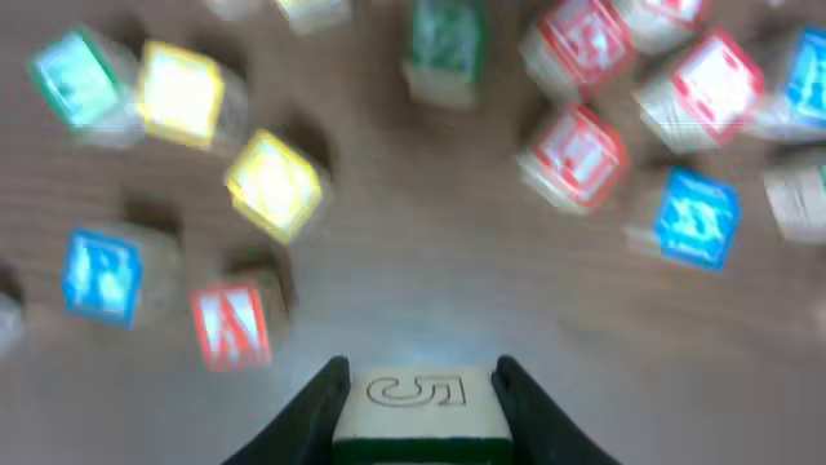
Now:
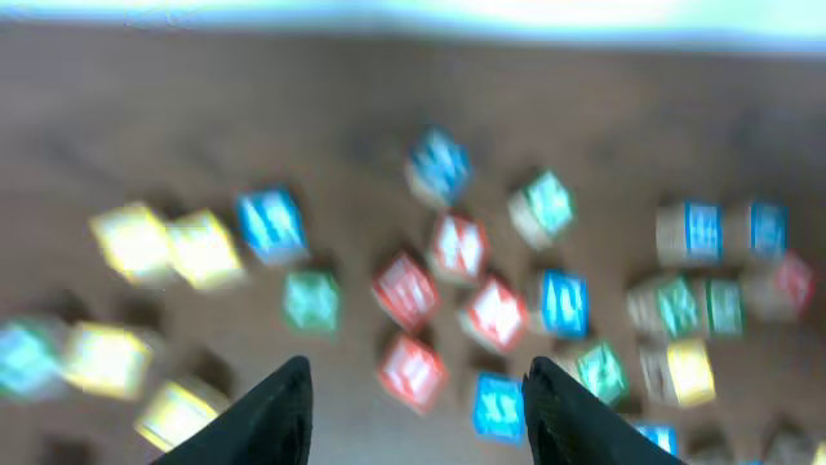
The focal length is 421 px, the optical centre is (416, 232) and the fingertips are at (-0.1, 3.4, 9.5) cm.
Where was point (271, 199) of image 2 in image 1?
out of view
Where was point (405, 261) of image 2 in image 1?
out of view
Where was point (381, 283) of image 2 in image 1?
[549, 23]
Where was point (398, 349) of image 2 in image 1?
[559, 122]
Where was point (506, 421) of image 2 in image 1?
[703, 238]
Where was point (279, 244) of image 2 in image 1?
out of view
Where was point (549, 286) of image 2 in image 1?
[804, 54]
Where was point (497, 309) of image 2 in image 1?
[720, 76]
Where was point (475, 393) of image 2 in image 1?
[660, 196]
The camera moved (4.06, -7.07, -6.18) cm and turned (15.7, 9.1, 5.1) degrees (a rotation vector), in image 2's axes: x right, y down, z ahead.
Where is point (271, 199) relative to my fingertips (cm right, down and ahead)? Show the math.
Same point in image 1: out of view, so can't triangulate
Depth by eye ≈ 25.5 cm
Right of the camera = (x − centre x) × depth ÷ focal length = (271 − 416) × 25.5 ÷ 421 = -8.8 cm
Down from the camera = (y − centre y) × depth ÷ focal length = (199 − 232) × 25.5 ÷ 421 = -2.0 cm
From the fingertips = (right, down, depth) − fingertips = (-8.8, -2.0, 25.5) − (-0.1, 3.4, 9.5) = (-8.7, -5.4, 16.0) cm
Between the fingers? no
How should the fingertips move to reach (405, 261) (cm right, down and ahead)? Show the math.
Same point in image 1: out of view, so can't triangulate
Depth by eye ≈ 26.1 cm
Right of the camera = (x − centre x) × depth ÷ focal length = (405 − 416) × 26.1 ÷ 421 = -0.7 cm
Down from the camera = (y − centre y) × depth ÷ focal length = (261 − 232) × 26.1 ÷ 421 = 1.8 cm
From the fingertips = (right, down, depth) − fingertips = (-0.7, 1.8, 26.1) − (-0.1, 3.4, 9.5) = (-0.6, -1.6, 16.6) cm
Between the fingers? no
